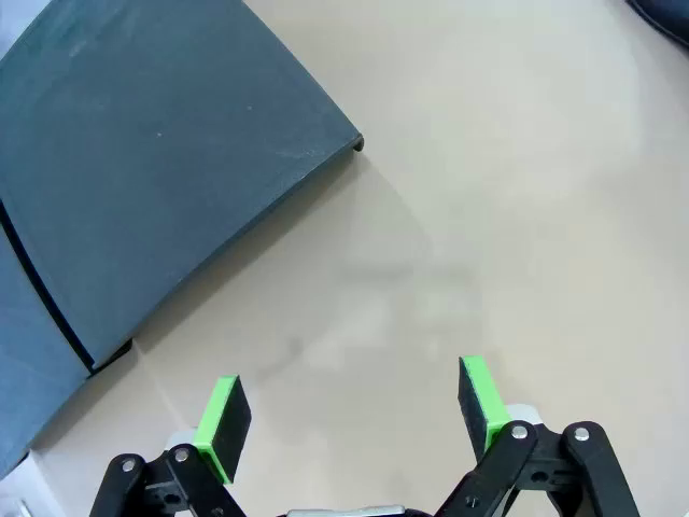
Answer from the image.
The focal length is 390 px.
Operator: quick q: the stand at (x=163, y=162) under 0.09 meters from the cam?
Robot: Nope.
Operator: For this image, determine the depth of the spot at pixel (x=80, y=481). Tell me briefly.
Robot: I'd say 0.269 meters.
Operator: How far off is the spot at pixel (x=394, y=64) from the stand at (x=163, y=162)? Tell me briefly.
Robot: I get 0.175 meters.
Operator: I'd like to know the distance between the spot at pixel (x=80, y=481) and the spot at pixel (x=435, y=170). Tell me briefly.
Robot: About 0.415 meters apart.
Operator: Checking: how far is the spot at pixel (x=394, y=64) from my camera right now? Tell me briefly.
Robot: About 0.257 meters from the camera.
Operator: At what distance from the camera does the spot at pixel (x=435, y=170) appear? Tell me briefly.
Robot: Its depth is about 0.246 meters.
